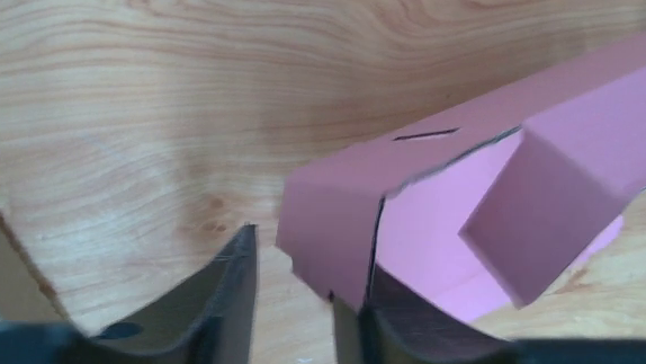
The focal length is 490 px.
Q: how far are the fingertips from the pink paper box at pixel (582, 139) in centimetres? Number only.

8.5

